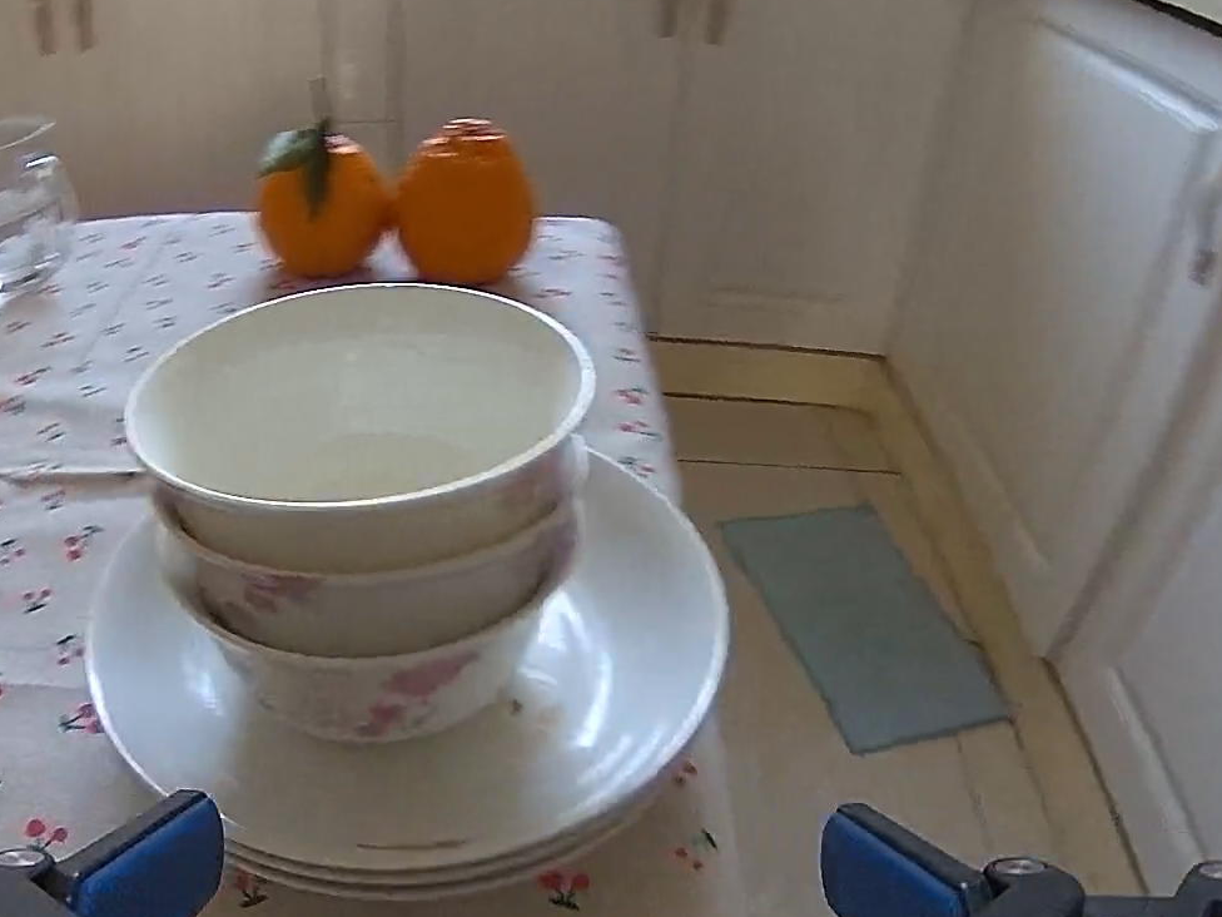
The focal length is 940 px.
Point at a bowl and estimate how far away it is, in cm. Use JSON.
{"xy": [407, 609], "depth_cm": 19.5}
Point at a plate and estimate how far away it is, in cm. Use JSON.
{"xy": [609, 700], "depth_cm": 26.2}
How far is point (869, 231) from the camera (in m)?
1.22
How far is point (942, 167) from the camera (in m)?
1.11
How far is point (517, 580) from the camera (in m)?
0.21
